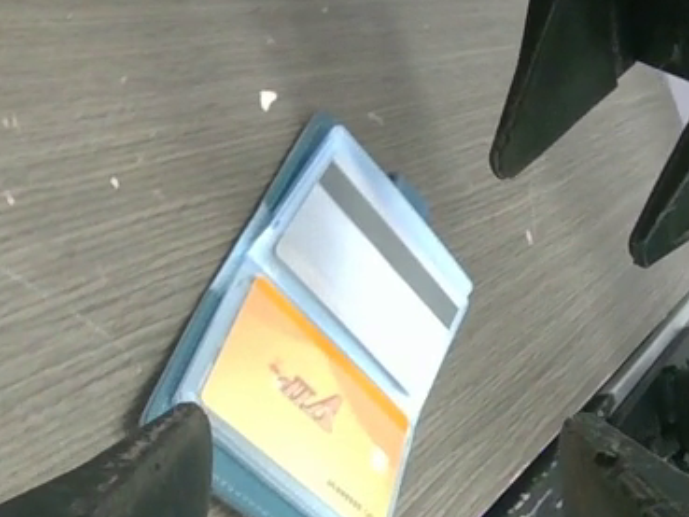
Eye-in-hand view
**Camera distance of point 557,230? A rough figure will do.**
46 cm or so.

**Camera distance of point 363,327? A rough figure will do.**
30 cm or so.

**Camera distance of point 355,206? A rough figure will do.**
31 cm or so.

